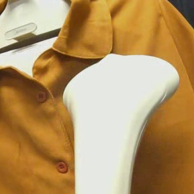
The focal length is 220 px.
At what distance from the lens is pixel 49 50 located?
269 millimetres

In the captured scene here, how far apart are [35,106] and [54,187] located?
121 mm

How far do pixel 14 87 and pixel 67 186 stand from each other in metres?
0.160

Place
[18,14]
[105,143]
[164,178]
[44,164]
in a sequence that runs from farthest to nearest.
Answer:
[18,14] → [44,164] → [164,178] → [105,143]

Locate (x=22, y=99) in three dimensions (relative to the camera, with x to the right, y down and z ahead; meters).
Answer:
(-0.094, 0.003, 0.267)

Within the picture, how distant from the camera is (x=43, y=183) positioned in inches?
10.19

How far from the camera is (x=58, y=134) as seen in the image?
260 mm

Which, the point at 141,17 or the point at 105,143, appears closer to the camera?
the point at 105,143

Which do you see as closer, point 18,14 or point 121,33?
point 121,33

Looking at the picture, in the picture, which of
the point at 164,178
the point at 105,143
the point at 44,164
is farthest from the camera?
the point at 44,164

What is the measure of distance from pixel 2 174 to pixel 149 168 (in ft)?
0.645

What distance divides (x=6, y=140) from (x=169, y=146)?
0.681ft

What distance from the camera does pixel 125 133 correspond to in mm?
133

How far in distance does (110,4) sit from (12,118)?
8.70 inches

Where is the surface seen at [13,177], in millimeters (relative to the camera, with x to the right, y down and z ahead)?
(-115, 124, 265)

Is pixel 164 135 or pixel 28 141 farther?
pixel 28 141

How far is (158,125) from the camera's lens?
0.246 m

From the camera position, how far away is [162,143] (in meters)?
0.242

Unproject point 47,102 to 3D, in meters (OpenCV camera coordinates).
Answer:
(-0.060, 0.008, 0.263)

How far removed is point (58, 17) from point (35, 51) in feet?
0.209

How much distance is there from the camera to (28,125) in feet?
0.868

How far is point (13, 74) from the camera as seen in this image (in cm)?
26.3

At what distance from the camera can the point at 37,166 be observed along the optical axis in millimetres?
262
